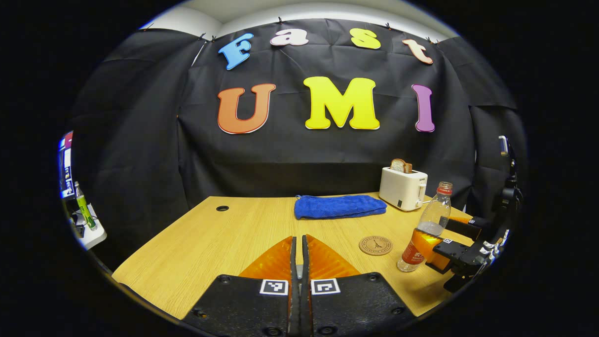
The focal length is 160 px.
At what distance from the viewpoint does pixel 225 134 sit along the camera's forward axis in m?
0.68

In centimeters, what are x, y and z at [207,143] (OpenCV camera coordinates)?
(-45.4, -14.0, 67.8)

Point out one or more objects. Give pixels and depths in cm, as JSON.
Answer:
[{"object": "coaster", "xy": [376, 245], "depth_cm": 31.7}]

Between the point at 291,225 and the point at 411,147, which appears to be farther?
the point at 411,147

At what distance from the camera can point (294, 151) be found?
673mm

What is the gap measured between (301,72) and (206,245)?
85.9cm

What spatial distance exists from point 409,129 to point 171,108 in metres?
1.23

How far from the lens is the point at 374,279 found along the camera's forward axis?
0.199 ft

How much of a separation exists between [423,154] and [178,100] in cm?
134.7

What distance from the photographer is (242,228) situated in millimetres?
423

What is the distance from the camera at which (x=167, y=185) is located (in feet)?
1.93

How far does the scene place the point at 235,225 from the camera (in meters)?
0.44

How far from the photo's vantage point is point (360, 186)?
700mm

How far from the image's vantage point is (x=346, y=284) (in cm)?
6.1

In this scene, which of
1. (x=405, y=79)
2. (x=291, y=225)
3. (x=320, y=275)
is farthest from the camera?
(x=405, y=79)

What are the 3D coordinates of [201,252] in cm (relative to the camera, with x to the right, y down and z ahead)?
(-23.9, 23.0, 27.7)

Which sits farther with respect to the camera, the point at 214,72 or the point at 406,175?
the point at 214,72

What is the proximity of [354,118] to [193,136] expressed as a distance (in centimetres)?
79.5
